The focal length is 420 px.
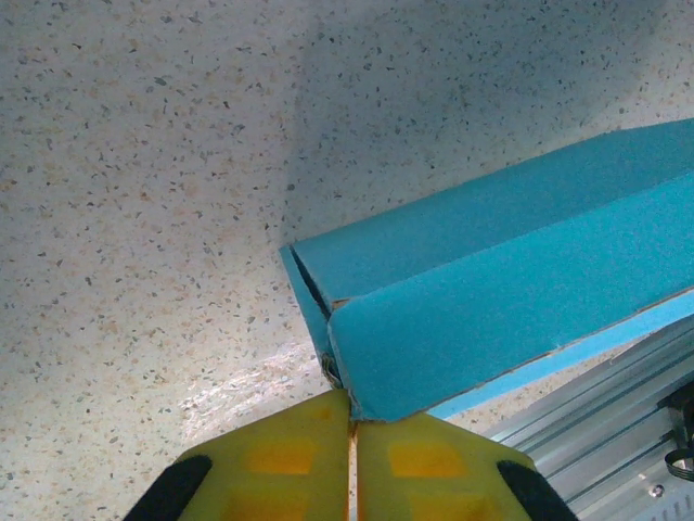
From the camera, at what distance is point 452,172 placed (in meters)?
0.231

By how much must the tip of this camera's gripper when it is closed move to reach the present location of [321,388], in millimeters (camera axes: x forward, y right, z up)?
(141, -15, -37)

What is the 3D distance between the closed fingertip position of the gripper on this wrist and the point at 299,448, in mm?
25

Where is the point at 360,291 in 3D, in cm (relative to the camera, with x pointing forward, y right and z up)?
(10.3, 0.3, -0.8)

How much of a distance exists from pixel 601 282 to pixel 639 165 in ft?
0.230

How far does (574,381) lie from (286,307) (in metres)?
0.202

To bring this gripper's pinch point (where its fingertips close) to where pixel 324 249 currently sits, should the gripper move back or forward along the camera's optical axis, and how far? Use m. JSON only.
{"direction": "forward", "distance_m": 0.081}

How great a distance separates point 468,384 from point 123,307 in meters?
0.176

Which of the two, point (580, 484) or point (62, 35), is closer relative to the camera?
point (62, 35)

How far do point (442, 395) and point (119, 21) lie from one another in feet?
0.653

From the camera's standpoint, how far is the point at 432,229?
0.149 meters

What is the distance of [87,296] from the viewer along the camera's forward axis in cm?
19.6

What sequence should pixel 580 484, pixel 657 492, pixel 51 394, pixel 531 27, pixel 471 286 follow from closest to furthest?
pixel 471 286 < pixel 51 394 < pixel 531 27 < pixel 580 484 < pixel 657 492

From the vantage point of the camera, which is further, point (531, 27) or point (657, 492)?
point (657, 492)

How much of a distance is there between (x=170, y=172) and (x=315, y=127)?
2.82 inches

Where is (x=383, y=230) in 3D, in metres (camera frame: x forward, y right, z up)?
(0.176, 0.015, 0.012)

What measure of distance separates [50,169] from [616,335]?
217 mm

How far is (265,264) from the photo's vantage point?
214 mm

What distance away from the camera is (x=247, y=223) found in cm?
20.8

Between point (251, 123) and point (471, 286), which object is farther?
point (251, 123)

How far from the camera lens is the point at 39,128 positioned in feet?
0.588

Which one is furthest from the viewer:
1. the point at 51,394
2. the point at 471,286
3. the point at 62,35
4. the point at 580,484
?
the point at 580,484

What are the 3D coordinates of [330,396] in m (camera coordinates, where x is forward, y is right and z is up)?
(0.085, -0.003, -0.028)

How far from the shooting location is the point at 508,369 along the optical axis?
0.085m

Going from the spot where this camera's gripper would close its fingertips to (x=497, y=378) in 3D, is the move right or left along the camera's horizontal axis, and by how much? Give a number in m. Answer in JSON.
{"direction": "right", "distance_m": 0.029}

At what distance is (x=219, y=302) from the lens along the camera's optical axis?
0.694 ft

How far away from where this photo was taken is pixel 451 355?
88 mm
